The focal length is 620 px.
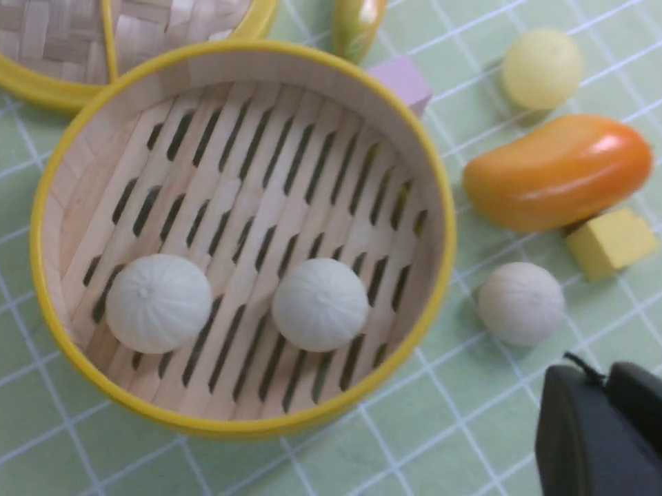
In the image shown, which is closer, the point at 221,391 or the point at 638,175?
the point at 221,391

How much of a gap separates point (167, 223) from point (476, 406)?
216 millimetres

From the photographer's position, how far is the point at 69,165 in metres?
0.34

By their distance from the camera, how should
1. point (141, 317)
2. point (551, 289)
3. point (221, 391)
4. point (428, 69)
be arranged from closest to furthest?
point (141, 317)
point (221, 391)
point (551, 289)
point (428, 69)

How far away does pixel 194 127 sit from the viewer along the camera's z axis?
1.260 feet

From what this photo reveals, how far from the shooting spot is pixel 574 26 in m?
0.47

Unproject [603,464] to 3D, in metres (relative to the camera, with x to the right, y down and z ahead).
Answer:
(0.037, 0.030, 0.084)

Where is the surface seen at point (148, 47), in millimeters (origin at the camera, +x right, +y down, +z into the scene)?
(-115, -127, 400)

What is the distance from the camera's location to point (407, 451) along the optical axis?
0.36 meters

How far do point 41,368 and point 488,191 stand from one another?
0.28 meters

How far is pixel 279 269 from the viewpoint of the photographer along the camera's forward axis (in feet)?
1.20

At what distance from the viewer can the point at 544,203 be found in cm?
37.6

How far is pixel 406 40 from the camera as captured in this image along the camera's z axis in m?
0.45

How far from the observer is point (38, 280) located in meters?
0.31

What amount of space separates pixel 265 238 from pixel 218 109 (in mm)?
89

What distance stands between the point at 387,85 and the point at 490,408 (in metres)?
0.21

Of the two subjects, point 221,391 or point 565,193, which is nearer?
point 221,391

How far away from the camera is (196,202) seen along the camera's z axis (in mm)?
370

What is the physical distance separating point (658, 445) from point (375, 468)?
28.7 centimetres

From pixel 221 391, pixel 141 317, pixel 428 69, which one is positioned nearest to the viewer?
pixel 141 317

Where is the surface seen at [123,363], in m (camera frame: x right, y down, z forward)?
(-0.111, 0.062, 0.337)

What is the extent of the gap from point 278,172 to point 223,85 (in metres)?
0.07

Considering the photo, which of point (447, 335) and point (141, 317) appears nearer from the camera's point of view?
point (141, 317)
